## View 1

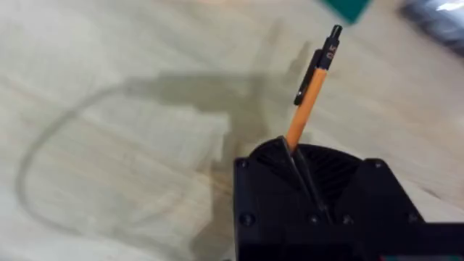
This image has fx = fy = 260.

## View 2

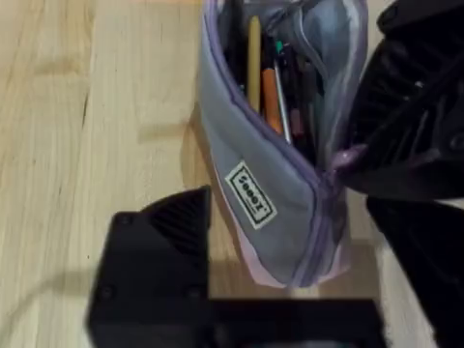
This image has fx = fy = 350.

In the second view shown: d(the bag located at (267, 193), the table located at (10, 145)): 20.6 cm
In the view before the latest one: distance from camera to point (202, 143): 25.7 cm
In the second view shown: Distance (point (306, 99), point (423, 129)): 15.9 cm
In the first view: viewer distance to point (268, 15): 25.4 cm
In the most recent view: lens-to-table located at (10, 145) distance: 26.9 cm
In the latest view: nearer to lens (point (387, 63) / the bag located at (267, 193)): point (387, 63)
